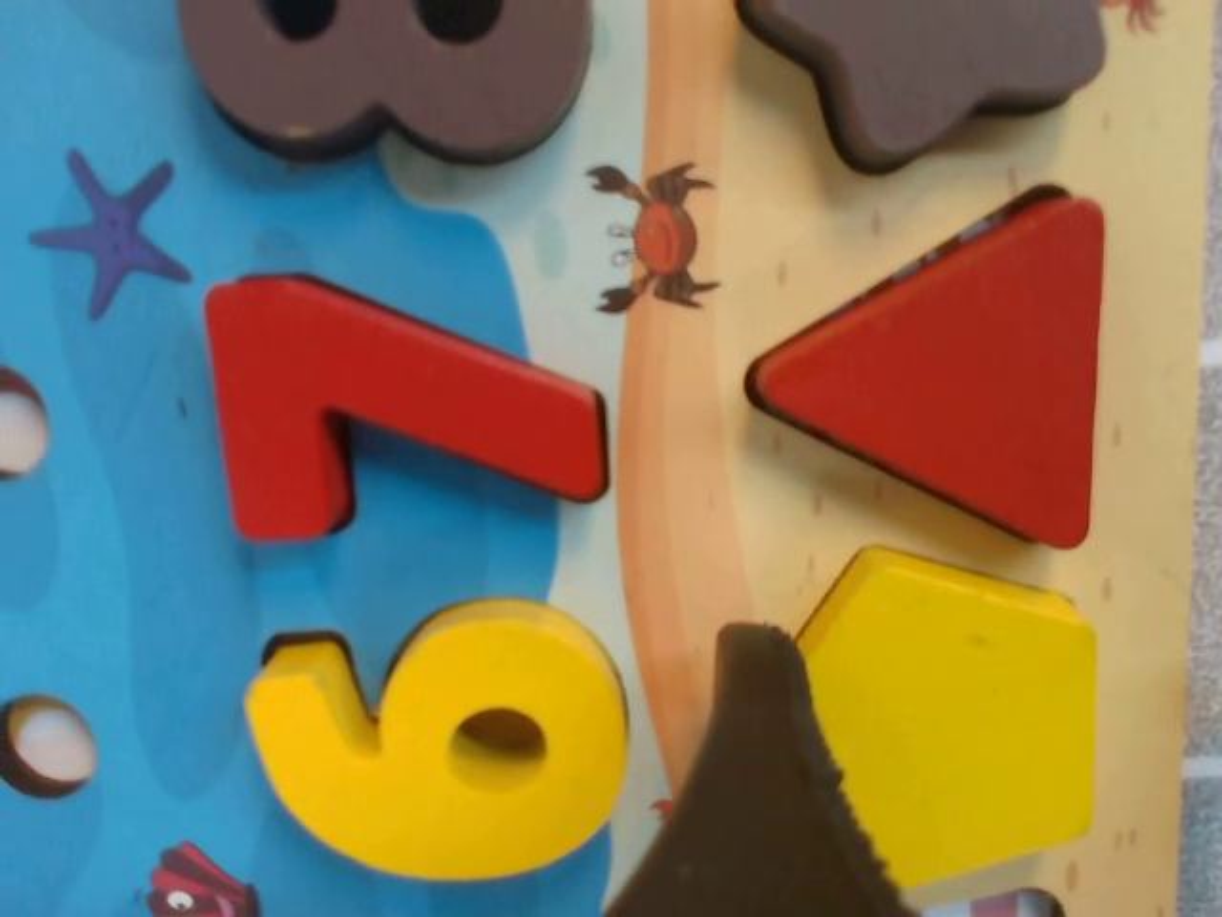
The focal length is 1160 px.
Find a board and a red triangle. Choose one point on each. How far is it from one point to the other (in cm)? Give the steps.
Board: at (688, 497), depth: about 12.3 cm
Red triangle: at (955, 373), depth: about 11.5 cm
Gap in the image plane: about 2.9 cm
Depth gap = 12.3 - 11.5 = 0.8 cm
Distance = sqrt(gap in the image plane^2 + depth gap^2) = sqrt(2.9^2 + 0.8^2) = 3.0 cm
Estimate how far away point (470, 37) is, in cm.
11.1
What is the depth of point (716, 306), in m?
0.119
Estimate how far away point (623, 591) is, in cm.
12.6
